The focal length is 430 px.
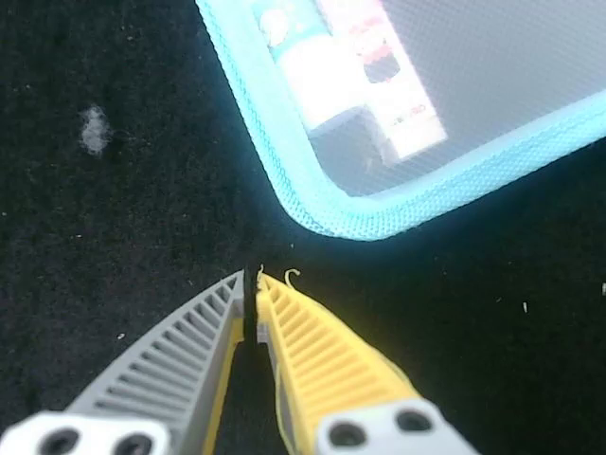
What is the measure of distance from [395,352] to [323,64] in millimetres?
90

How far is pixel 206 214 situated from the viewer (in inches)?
5.42

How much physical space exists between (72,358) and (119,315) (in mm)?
19

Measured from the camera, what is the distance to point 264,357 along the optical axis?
0.14 m

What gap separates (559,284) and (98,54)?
0.17 meters

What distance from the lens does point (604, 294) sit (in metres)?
0.14

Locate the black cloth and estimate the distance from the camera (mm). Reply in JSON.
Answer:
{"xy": [113, 190], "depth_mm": 137}

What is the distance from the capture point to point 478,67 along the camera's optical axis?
136 millimetres

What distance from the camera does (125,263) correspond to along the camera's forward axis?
13.5cm

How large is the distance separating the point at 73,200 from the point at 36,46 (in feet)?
0.17

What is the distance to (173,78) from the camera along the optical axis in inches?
5.51

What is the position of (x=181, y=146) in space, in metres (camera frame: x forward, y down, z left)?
(0.139, -0.024, 0.036)

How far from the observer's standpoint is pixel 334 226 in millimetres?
117

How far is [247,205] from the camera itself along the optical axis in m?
0.14

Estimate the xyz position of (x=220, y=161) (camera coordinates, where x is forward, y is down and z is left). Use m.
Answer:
(0.139, -0.019, 0.023)
